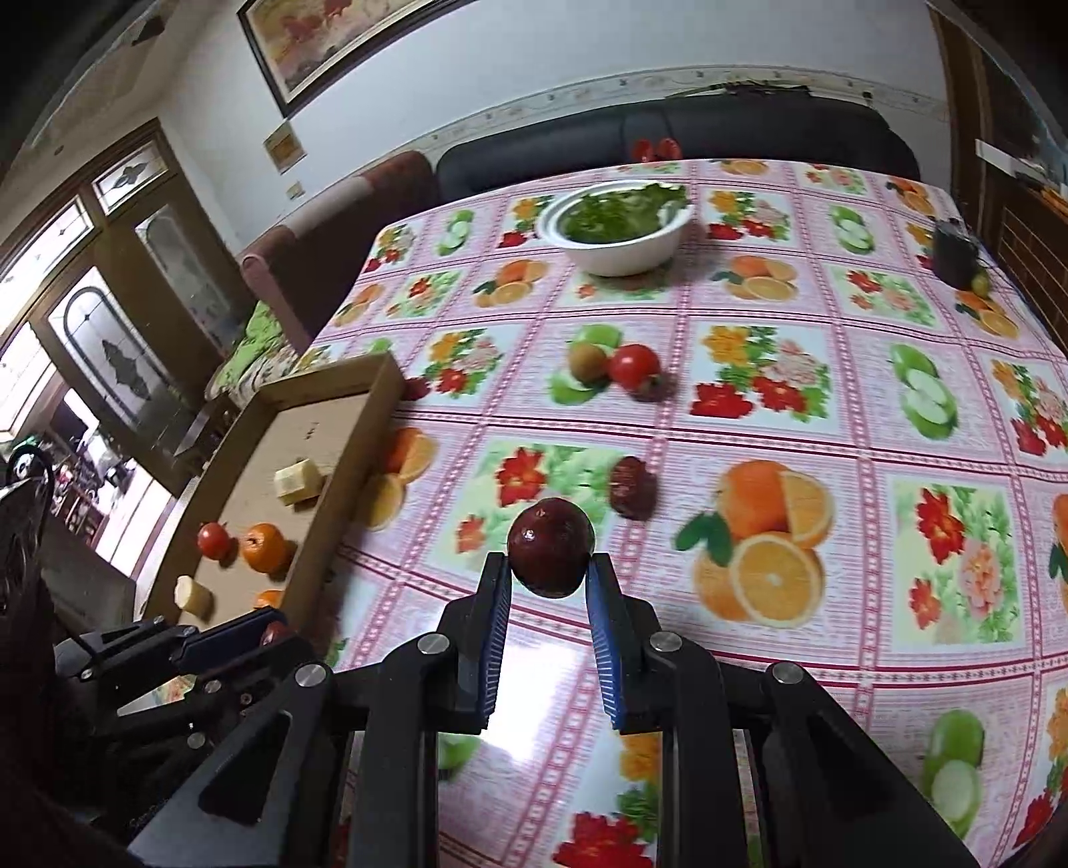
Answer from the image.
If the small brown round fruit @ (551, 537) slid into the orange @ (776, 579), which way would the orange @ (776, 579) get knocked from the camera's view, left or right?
right
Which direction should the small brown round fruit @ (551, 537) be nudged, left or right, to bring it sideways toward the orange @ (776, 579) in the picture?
right
